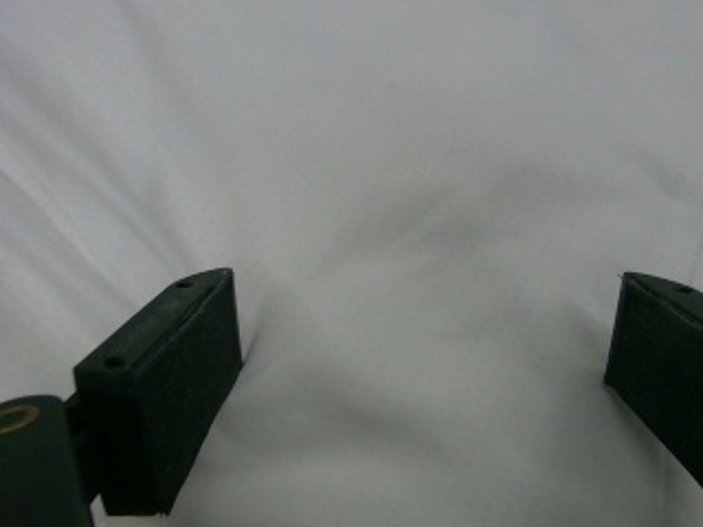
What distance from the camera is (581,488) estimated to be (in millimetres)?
132

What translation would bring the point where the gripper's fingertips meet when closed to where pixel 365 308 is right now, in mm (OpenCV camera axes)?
(-11, 7, 36)

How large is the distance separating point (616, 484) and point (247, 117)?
6.42 inches

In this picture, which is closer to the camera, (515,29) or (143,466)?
(143,466)

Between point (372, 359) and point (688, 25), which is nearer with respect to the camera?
point (372, 359)

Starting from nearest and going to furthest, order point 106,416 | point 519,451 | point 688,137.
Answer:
point 106,416 → point 519,451 → point 688,137

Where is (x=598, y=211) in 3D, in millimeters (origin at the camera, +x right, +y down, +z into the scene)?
(83, -17, 156)

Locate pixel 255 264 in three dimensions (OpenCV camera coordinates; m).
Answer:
(-0.030, 0.000, 0.153)

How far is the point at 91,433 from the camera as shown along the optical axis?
7.1 cm

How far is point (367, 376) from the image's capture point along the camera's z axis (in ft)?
0.46

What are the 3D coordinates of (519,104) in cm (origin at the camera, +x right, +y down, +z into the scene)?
(6.0, -5.6, 16.6)

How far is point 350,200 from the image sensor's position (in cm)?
15.7

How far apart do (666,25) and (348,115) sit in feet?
0.40

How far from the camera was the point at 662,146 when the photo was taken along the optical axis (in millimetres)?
159

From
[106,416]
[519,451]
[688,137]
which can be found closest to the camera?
[106,416]

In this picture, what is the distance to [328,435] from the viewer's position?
0.14 meters

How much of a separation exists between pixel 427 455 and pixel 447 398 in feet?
0.06

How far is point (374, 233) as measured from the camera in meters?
0.15

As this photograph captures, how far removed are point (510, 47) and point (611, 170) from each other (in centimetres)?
5.7

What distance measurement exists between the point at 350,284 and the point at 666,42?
14.7 cm

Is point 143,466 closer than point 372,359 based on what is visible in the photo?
Yes

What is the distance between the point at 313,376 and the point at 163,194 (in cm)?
7.7

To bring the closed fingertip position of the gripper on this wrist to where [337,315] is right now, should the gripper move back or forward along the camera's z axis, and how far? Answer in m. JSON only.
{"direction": "forward", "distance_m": 0.035}

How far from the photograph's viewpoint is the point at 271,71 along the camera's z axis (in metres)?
0.17

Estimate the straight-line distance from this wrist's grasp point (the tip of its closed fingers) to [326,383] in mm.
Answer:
46

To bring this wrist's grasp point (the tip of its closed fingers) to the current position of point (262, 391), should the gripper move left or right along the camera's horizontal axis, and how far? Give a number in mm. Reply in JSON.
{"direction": "left", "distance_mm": 40}

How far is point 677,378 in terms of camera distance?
0.08m
